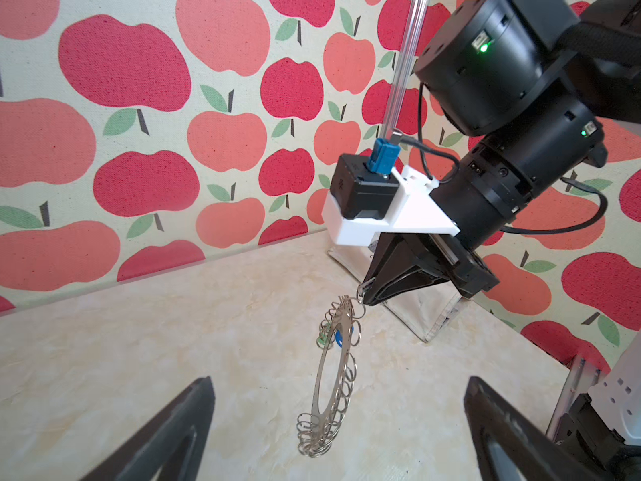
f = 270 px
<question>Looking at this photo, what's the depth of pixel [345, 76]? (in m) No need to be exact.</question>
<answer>0.76m</answer>
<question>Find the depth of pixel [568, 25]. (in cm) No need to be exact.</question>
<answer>14cm</answer>
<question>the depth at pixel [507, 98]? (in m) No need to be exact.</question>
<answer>0.15m</answer>
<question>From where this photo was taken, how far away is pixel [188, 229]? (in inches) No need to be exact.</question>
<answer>27in</answer>
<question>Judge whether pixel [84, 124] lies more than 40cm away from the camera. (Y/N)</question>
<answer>Y</answer>
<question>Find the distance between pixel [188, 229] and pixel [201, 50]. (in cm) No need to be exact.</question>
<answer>37cm</answer>
